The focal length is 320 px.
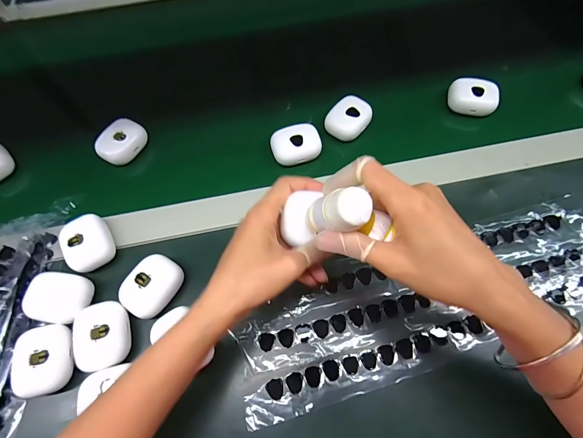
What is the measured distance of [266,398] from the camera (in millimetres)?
292

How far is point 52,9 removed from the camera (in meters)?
0.572

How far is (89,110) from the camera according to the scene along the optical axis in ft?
2.285

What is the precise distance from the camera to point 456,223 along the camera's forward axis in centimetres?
19.4

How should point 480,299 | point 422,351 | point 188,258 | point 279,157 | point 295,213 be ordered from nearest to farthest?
1. point 480,299
2. point 295,213
3. point 422,351
4. point 188,258
5. point 279,157

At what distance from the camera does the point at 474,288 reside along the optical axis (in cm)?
18.6

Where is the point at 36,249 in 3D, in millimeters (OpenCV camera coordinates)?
(-273, 32, 347)

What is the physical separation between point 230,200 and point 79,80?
1.689ft

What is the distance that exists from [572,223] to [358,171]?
0.998ft

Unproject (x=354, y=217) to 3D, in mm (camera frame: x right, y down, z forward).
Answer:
(37, -1, 191)

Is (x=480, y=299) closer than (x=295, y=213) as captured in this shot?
Yes

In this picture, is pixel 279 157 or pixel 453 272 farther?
pixel 279 157

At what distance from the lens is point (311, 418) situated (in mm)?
288

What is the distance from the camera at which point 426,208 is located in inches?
7.51

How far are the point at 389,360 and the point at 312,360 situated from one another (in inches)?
2.84

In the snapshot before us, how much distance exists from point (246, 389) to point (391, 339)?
0.144 meters

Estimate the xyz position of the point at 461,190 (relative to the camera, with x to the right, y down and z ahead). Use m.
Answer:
(0.192, -0.032, 0.366)

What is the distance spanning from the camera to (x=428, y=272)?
19.3 cm

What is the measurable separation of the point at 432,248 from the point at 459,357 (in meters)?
0.171

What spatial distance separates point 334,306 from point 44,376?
266mm

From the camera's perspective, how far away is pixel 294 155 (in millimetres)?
388

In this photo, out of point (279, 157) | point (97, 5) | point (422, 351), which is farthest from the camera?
point (97, 5)

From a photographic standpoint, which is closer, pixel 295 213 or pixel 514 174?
pixel 295 213
